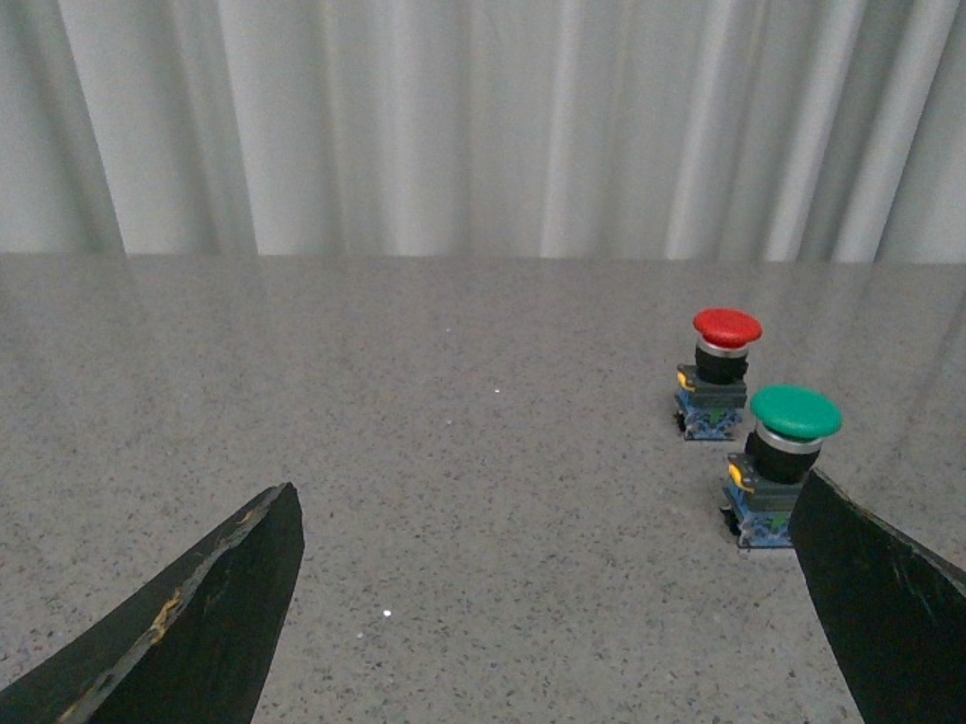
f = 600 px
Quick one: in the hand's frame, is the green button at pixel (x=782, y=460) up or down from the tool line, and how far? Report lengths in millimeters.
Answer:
Go 102 mm down.
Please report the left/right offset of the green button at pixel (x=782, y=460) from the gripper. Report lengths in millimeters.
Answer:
About 128 mm to the right, I think.
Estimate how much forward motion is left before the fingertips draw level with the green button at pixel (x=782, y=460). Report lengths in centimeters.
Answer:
That'd be 13.8 cm.
